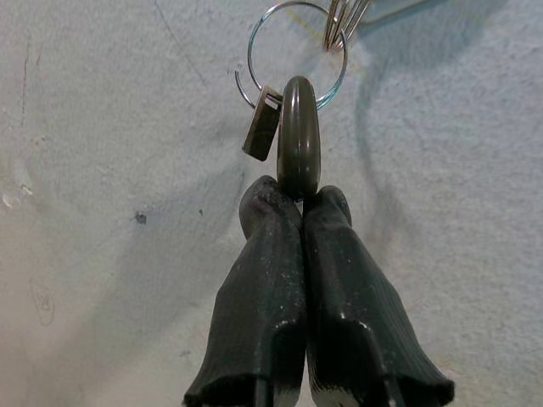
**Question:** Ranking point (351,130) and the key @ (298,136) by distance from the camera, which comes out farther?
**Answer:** Point (351,130)

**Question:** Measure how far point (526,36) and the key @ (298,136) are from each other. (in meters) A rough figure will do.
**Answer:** Approximately 0.07m

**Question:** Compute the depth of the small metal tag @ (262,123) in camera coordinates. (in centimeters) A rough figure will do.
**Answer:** Approximately 10cm

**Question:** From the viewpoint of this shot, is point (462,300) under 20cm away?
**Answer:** Yes

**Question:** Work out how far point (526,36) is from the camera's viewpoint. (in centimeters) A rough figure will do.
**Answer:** Approximately 10cm

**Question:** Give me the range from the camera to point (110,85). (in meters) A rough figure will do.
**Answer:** Approximately 0.17m

